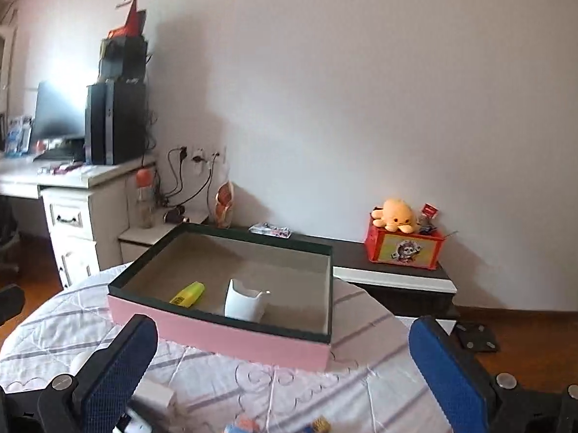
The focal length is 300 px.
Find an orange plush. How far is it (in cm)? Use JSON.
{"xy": [397, 216], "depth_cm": 120.3}
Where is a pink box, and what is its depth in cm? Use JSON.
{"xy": [290, 336], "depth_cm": 30.8}
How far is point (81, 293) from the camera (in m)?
0.384
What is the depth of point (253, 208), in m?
1.473
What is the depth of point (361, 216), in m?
1.427
